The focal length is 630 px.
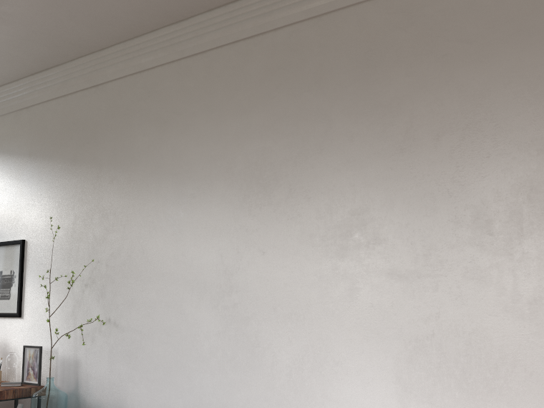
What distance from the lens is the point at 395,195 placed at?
14.0ft

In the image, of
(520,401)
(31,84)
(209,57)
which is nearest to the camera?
(520,401)

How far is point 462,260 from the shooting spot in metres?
3.92

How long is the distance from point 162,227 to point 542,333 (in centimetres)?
320

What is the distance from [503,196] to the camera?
384 centimetres

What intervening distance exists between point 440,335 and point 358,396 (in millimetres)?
715

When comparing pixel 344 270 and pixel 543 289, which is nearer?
pixel 543 289

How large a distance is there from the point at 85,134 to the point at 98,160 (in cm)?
36

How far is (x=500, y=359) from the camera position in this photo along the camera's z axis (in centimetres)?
370

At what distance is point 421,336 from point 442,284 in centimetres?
36

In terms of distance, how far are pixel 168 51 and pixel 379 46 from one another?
209 cm

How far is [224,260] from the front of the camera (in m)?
5.05

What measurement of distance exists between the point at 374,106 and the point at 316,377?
76.4 inches

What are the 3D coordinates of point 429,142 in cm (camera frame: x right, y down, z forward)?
(103, -40, 417)

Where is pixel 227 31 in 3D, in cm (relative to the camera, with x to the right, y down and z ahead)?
(-37, -142, 534)

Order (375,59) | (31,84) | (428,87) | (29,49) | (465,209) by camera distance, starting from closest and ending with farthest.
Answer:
(465,209) < (428,87) < (375,59) < (29,49) < (31,84)

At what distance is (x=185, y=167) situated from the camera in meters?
5.45

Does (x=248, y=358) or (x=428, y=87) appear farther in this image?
(x=248, y=358)

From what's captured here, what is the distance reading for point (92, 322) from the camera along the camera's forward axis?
5.70 m

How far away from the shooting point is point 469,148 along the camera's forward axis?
400 cm

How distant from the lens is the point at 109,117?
6.14 meters

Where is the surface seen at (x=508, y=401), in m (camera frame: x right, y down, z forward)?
(1.38, 1.15, 3.64)

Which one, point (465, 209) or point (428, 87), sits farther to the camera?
point (428, 87)
